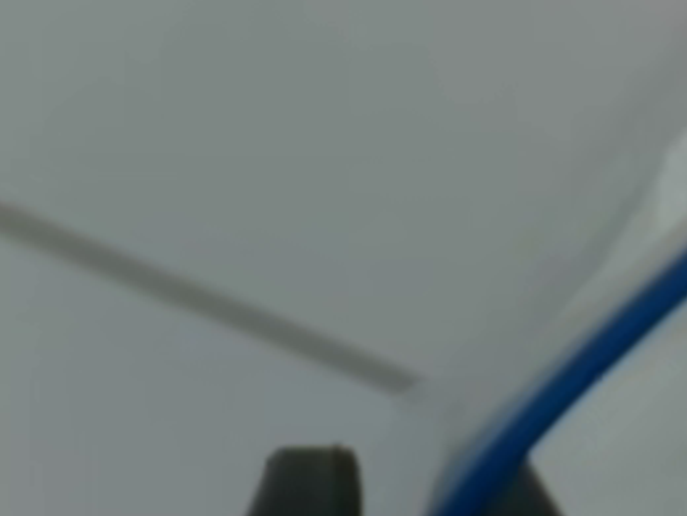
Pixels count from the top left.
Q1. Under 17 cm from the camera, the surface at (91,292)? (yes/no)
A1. no

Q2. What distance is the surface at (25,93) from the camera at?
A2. 39.0 cm

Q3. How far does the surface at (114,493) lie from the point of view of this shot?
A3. 40.5 cm

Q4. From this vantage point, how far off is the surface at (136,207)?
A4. 40.8 cm

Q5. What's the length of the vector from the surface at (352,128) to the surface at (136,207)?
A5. 6.1 cm

